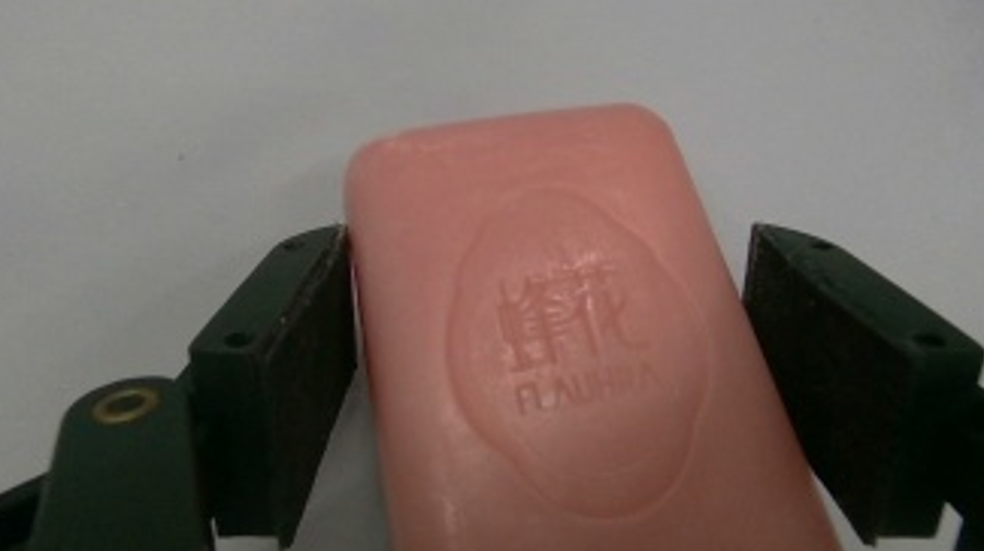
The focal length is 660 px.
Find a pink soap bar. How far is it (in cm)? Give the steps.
Location: (597, 467)
Endpoints: (372, 396), (756, 344)
Apparent span = √((756 − 372)² + (396 − 344)²) = 388 px
True span ≈ 4.6 cm
Depth = focal length × true span ÷ apparent span = 660 × 4.6 ÷ 388 = 7.8 cm
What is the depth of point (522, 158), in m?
0.096
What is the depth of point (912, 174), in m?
0.133
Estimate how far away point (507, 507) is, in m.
0.075
